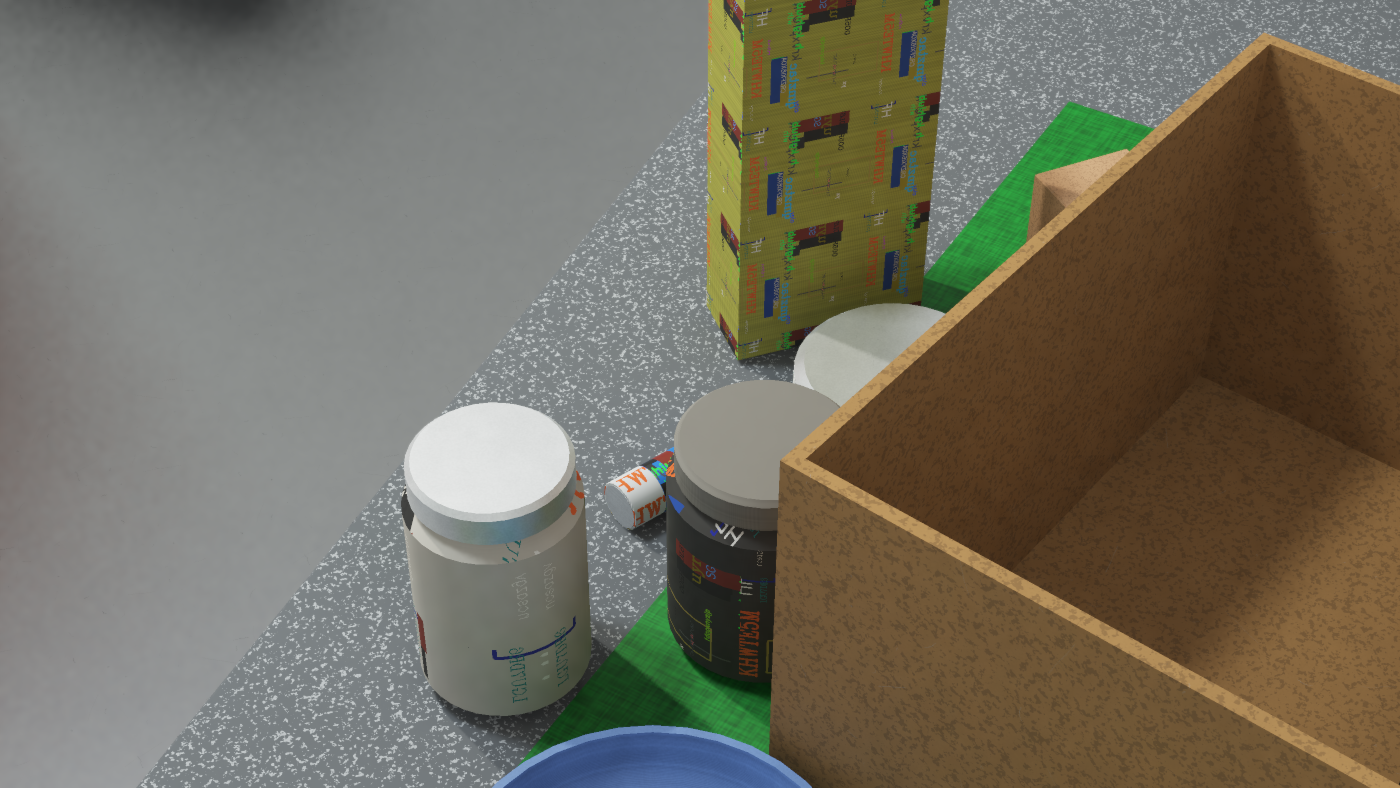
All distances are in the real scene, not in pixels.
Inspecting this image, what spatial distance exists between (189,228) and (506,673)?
1337 millimetres

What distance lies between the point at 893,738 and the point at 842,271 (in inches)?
11.27

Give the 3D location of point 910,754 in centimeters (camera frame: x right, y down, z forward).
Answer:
(6.7, 11.4, 69.5)

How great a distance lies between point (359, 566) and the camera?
0.858m

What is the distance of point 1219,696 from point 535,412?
275 mm

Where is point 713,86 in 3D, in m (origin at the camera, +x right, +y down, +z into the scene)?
(0.005, -0.124, 0.887)

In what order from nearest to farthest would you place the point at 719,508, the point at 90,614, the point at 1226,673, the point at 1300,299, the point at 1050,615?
the point at 1050,615
the point at 719,508
the point at 1226,673
the point at 1300,299
the point at 90,614

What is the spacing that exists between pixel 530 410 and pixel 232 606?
3.195 feet

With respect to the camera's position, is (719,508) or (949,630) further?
(719,508)

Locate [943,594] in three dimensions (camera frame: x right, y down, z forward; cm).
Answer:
(7.1, 5.8, 63.9)

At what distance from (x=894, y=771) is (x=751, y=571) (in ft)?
0.313

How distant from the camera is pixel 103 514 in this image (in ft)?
5.752

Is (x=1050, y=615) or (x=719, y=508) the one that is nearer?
(x=1050, y=615)

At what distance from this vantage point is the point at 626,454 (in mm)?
906

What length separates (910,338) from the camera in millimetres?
904

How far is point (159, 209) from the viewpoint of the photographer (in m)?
2.048

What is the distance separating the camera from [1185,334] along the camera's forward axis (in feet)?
2.935

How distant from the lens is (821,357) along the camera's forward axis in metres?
0.895

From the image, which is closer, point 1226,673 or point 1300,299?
point 1226,673

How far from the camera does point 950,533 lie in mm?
780

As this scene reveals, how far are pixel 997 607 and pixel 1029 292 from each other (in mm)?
151

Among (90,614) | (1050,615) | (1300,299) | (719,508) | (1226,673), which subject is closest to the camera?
(1050,615)

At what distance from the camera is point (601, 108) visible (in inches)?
85.47
